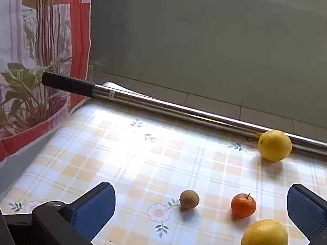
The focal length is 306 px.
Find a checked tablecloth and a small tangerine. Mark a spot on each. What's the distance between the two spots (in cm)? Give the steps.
Checked tablecloth: at (133, 150), depth ≈ 48.6 cm
Small tangerine: at (243, 204), depth ≈ 40.1 cm
Offset in the image plane ≈ 18.0 cm
Depth offset = 48.6 − 40.1 = 8.5 cm
Straight-line distance = √(offset in the image plane² + depth offset²) = √(18.0² + 8.5²) = 19.9 cm
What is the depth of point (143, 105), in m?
0.580
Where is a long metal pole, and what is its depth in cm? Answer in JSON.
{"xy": [206, 117], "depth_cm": 57.4}
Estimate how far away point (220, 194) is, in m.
0.442
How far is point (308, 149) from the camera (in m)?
0.565
